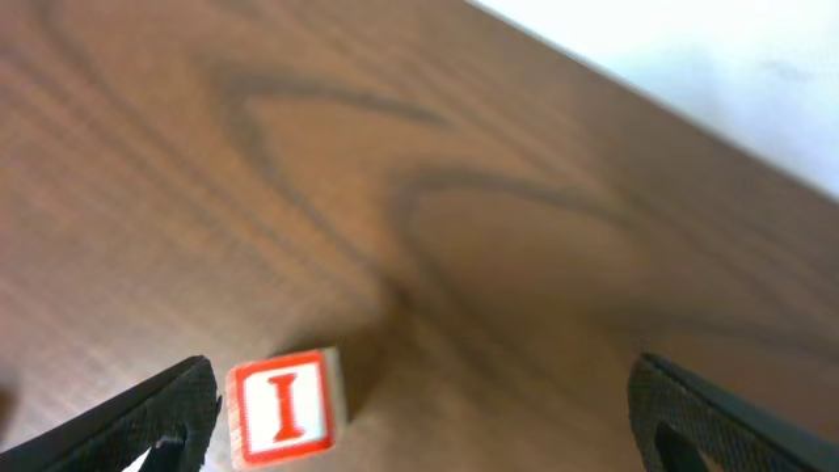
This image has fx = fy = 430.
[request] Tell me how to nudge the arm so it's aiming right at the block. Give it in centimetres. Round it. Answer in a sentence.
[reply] You'd go 4 cm left and 3 cm down.
